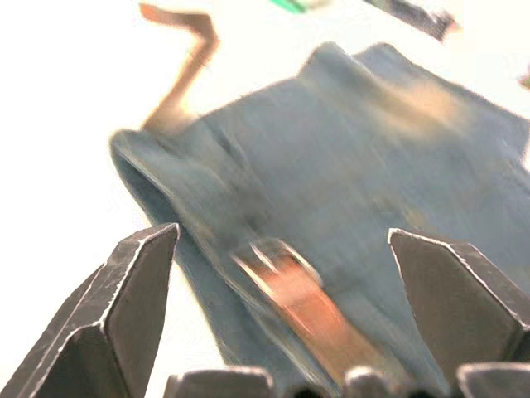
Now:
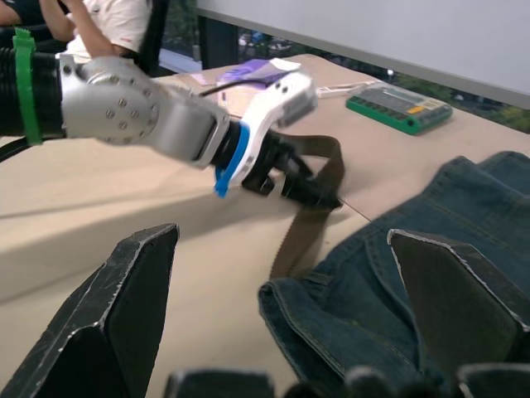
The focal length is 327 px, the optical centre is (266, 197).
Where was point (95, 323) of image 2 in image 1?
on the gripper
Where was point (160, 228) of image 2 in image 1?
on the gripper
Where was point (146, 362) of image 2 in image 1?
on the gripper
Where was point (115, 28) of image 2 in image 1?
out of view
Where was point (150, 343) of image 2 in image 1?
on the gripper
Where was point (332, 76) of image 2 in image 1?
out of view
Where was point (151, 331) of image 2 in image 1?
on the gripper
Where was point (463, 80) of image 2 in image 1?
out of view
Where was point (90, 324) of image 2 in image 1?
on the gripper
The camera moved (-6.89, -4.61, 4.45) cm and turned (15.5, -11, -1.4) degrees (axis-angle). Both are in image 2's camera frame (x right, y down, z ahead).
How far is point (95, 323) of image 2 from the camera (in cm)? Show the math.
Same point in image 1: it moves with the camera, so can't triangulate
Estimated depth ≈ 5.7 cm
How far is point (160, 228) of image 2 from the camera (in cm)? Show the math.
Same point in image 1: it moves with the camera, so can't triangulate
Estimated depth ≈ 9.4 cm
